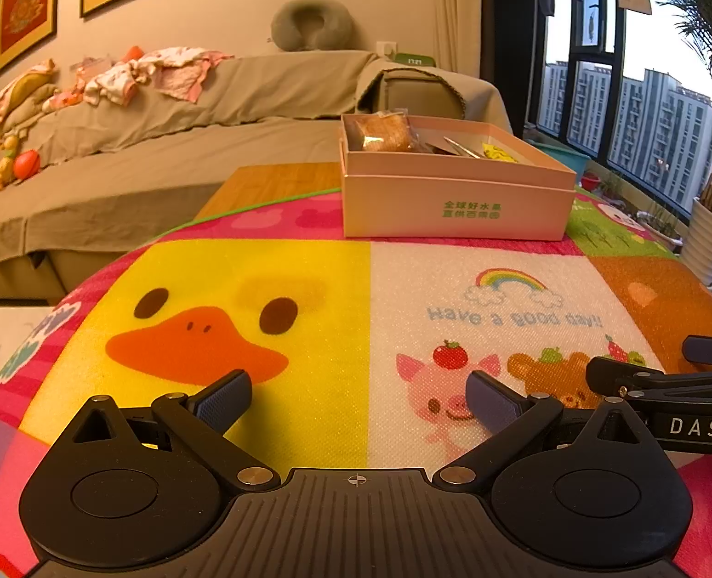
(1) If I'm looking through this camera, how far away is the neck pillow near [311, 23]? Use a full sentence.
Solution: The scene depth at the neck pillow near [311, 23] is 43.4 inches.
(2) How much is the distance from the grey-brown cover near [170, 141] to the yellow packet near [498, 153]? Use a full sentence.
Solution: The real-world distance between the grey-brown cover near [170, 141] and the yellow packet near [498, 153] is approximately 41.1 inches.
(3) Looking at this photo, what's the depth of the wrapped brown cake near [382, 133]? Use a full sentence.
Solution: The distance between the lens and the wrapped brown cake near [382, 133] is 13.3 inches.
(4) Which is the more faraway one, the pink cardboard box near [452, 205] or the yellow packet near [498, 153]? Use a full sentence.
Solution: When the pink cardboard box near [452, 205] and the yellow packet near [498, 153] are compared by camera distance, the farther is the yellow packet.
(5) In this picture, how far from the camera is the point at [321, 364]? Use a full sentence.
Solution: Looking through the camera, the point at [321, 364] is about 6.5 inches away.
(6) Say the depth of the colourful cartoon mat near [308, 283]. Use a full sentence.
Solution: Seen from the camera, the colourful cartoon mat near [308, 283] lies at a depth of 8.5 inches.
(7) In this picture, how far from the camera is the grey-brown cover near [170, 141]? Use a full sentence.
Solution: The estimated depth of the grey-brown cover near [170, 141] from the camera is 37.5 inches.
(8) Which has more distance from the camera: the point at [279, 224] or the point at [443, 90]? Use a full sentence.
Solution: Of the pair the point at [443, 90] and the point at [279, 224], the one farther out is the point at [443, 90].
